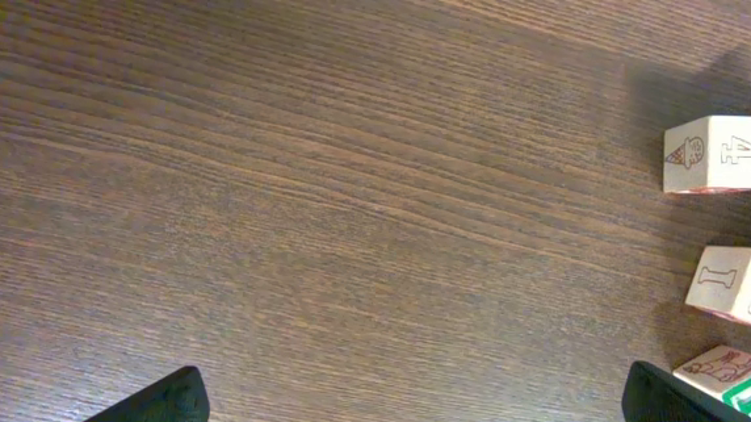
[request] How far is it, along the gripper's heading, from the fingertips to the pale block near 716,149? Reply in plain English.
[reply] Along the gripper's pointing direction, the pale block near 716,149 lies ahead of the fingertips by 11 cm.
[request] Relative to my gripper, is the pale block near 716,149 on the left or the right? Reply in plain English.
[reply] The side of the gripper that the pale block near 716,149 is on is the right.
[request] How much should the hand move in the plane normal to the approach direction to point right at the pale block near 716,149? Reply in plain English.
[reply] To center the pale block near 716,149 on the tool axis, the gripper moves 13 cm right and 3 cm up.
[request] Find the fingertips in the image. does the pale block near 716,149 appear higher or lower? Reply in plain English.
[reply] The pale block near 716,149 is higher in the image.
